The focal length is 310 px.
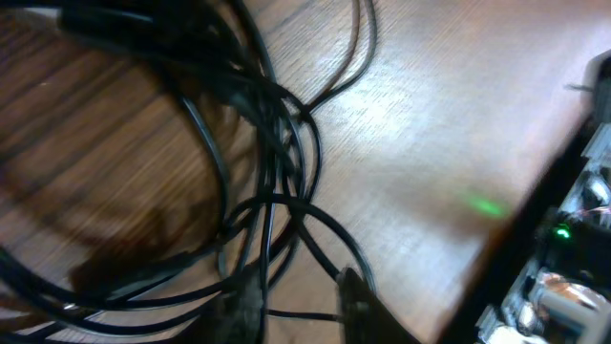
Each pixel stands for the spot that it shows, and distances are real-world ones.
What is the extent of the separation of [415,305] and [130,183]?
237 mm

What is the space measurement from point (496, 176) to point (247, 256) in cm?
24.2

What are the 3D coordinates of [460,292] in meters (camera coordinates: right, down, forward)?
(0.151, 0.118, 0.302)

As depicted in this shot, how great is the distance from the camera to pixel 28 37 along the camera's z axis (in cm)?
8.5

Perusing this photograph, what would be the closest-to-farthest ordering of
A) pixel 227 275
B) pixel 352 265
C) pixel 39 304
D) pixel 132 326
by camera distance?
pixel 39 304 → pixel 132 326 → pixel 227 275 → pixel 352 265

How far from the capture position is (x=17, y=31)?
8.3 cm

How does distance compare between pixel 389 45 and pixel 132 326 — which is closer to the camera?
pixel 132 326

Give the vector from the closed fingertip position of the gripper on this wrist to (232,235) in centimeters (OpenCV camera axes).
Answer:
(-3.1, -0.7, 3.7)

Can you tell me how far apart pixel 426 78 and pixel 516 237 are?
246mm

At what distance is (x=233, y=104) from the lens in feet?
0.354

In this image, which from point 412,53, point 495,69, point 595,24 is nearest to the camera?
point 412,53

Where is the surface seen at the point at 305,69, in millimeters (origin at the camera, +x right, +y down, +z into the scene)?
(-1, -45, 136)

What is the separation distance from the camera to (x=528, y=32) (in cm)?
24.1

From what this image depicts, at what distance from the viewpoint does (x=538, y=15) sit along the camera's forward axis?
0.242 meters

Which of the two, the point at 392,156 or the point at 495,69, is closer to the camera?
the point at 392,156

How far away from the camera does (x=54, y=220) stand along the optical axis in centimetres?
9.9

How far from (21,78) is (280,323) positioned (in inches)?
6.03

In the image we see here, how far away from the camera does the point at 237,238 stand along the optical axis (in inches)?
5.48

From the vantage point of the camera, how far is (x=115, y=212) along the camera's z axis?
10.9 cm

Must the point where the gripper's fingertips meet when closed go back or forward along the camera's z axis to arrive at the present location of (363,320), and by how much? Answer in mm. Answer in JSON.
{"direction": "back", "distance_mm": 28}

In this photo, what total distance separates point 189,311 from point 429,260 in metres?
0.188

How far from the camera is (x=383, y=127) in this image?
6.90 inches

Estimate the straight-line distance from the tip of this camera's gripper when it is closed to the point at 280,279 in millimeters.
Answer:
71

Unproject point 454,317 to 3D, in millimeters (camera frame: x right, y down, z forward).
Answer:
(150, 146, 310)

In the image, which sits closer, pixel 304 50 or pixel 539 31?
pixel 304 50

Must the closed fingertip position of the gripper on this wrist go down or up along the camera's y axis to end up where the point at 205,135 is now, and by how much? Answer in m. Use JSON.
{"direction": "up", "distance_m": 0.048}

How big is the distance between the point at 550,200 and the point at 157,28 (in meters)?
0.400
